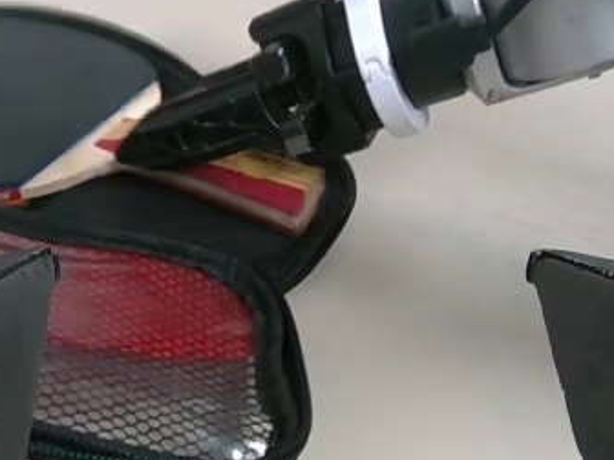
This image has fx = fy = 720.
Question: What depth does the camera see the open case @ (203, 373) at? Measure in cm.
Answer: 22.5 centimetres or so.

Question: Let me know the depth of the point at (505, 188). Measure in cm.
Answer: Roughly 34.7 centimetres from the viewpoint.

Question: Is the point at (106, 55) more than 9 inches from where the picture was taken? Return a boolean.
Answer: True

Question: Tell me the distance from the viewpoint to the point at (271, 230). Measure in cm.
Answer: Looks like 29.9 centimetres.

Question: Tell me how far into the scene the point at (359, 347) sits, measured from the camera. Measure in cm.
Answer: Its depth is about 25.9 centimetres.

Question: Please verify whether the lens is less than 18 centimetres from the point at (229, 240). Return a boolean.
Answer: False

